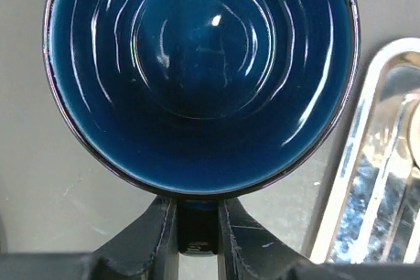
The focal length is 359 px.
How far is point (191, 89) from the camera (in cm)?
14.7
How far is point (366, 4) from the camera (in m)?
0.295
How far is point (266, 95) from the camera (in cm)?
14.1
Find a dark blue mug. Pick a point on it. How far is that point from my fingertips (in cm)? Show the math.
Where the fingertips would meet: at (198, 193), depth ≈ 14.9 cm
Dark blue mug: at (201, 59), depth ≈ 14.4 cm
Forward = object depth - fingertip depth = 14.4 - 14.9 = -0.5 cm
Right of the fingertips ≈ 0.1 cm
Down from the fingertips ≈ -5.4 cm
Straight-line distance = √(forward² + right² + down²) = √((-0.5)² + 0.1² + (-5.4)²) = 5.4 cm
